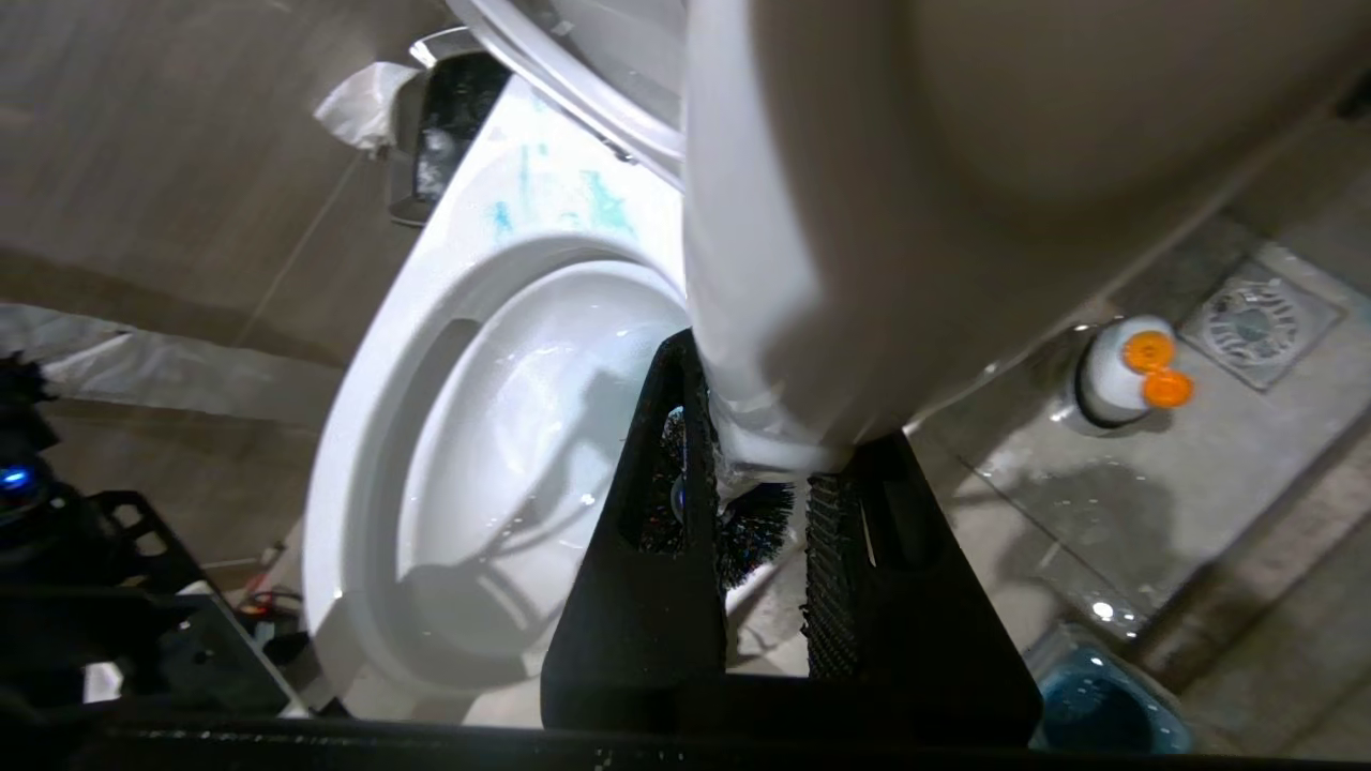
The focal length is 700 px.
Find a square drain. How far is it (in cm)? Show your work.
Position in the image: (1259, 322)
Endpoints: (1226, 368), (1290, 281)
Apparent size = sqrt((1290 - 1226)^2 + (368 - 281)^2) = 108 px
Actual size ≈ 10.3 cm
Depth = focal length * actual size / apparent size = 700 * 10.3 / 108 = 66.8 cm
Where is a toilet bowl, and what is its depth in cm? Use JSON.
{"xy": [530, 312], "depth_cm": 60.5}
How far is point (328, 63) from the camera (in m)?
0.72
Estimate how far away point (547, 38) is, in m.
0.36
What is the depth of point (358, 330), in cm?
98.3
